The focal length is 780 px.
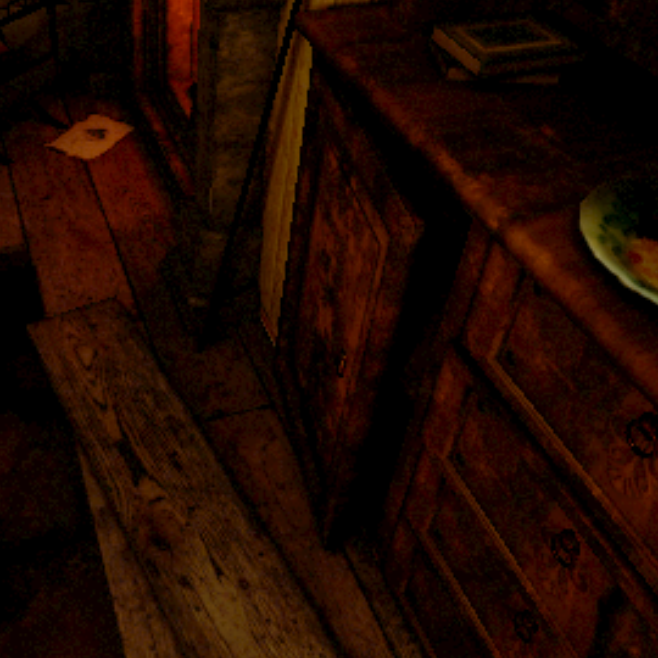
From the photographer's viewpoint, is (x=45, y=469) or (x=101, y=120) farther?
(x=101, y=120)

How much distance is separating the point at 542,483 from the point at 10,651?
1.05 metres

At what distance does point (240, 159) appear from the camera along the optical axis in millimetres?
1861

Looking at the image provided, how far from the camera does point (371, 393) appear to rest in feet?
4.44

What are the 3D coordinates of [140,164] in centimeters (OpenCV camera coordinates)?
(-68, -59, 264)

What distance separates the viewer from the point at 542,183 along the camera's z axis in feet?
3.59

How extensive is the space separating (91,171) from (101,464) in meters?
1.23

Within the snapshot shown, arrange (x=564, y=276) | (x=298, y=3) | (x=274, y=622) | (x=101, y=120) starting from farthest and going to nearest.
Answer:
(x=101, y=120), (x=274, y=622), (x=298, y=3), (x=564, y=276)

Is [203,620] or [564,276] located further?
[203,620]

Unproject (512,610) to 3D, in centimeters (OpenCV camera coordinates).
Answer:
(27, 42, 131)

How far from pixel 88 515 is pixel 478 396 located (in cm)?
97

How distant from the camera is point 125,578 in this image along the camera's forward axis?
1.61m

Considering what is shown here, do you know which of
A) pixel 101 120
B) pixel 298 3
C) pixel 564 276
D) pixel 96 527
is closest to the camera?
pixel 564 276

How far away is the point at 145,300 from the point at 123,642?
0.94 meters

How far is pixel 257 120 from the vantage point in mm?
1801

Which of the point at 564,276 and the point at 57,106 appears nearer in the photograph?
the point at 564,276

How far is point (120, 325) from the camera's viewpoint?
2035 millimetres

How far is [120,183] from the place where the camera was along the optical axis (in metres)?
2.55

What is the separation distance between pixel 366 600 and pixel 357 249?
0.75 m

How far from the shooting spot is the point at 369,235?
1286mm

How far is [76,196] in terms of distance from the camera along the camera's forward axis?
2468 millimetres

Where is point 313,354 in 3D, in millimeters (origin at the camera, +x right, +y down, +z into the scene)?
(-47, 45, 1707)

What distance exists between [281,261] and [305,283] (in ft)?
0.82
